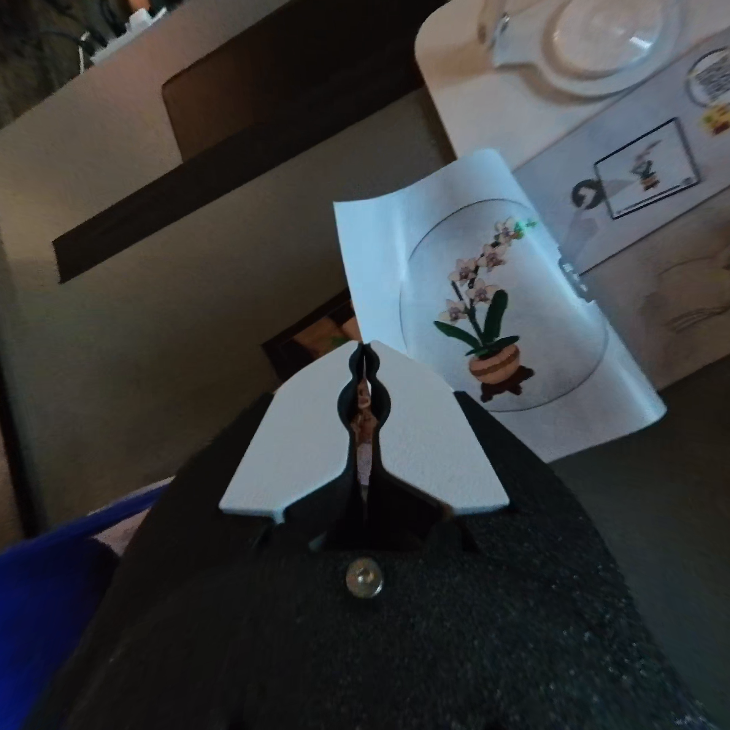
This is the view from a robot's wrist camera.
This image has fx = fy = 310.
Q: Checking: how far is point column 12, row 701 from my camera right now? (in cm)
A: It's roughly 20.0cm from the lens.
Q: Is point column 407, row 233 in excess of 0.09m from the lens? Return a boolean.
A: true
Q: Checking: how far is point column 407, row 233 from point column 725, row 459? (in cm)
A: Just about 23.9cm.
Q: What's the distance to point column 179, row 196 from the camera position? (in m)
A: About 0.279m from the camera.
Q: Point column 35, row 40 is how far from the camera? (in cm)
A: Depth: 124.1cm.
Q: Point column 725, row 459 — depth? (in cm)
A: Point column 725, row 459 sits about 18.8cm away.
